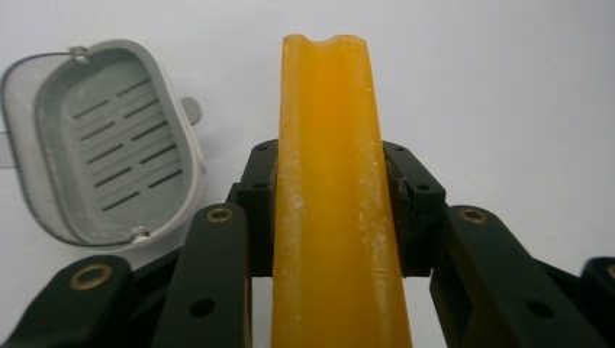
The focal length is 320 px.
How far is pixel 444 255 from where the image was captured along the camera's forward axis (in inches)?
2.98

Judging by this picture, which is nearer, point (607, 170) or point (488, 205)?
point (488, 205)

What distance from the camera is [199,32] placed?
26.2cm

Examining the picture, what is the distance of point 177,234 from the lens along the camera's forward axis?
8.47 inches

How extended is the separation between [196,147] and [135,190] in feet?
0.152

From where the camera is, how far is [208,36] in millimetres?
262

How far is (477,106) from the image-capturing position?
0.276m

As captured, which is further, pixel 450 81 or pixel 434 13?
pixel 434 13

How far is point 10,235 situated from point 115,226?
83 millimetres

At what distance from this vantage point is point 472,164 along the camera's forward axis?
259 mm

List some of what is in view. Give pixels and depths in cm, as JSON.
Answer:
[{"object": "orange-yellow bar", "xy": [329, 209], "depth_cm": 8.2}, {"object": "grey oval dish", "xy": [109, 145], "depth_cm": 19.4}]

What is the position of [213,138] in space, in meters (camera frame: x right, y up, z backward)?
(-0.071, 0.027, -0.237)

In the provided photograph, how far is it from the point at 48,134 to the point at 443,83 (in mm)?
297

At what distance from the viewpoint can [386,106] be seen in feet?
0.867

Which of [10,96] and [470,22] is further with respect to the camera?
[470,22]

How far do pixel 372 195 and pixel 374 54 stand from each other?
22.8 cm

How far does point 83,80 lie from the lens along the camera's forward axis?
0.668 ft

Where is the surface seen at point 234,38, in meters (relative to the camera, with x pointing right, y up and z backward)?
(-0.062, 0.115, -0.265)
